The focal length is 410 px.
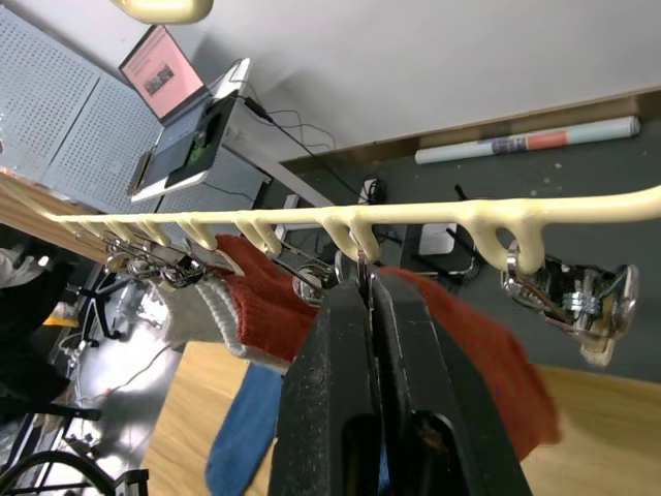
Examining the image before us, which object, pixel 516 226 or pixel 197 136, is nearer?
pixel 516 226

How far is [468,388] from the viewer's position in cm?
6.4

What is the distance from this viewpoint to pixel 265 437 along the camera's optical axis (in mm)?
429

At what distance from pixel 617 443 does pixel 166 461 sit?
53.0 centimetres

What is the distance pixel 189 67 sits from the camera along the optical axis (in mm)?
1150

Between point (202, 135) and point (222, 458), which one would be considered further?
point (202, 135)

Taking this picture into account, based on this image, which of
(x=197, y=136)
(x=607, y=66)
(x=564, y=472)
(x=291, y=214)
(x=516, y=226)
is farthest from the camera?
(x=197, y=136)

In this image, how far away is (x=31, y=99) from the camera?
1341mm

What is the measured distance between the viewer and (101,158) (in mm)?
1471

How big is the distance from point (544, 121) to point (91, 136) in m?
1.49

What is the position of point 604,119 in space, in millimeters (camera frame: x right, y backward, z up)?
(663, -962, 303)

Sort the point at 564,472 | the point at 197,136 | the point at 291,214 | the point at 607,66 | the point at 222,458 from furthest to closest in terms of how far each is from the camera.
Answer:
the point at 197,136, the point at 607,66, the point at 222,458, the point at 564,472, the point at 291,214

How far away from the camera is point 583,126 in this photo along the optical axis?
3.211 feet

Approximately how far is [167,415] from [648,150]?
111.0cm

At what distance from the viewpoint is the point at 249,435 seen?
446mm

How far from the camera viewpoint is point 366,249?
100 mm

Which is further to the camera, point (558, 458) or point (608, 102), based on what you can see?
point (608, 102)

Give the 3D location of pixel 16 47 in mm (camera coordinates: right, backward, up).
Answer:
(-1035, -1305, 648)

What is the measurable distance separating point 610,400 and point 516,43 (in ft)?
2.82

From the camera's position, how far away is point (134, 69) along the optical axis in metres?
1.28

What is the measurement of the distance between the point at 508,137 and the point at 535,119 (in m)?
0.08

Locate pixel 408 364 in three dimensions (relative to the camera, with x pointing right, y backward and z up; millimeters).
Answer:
(13, -66, -20)

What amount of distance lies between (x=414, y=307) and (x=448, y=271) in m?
0.99
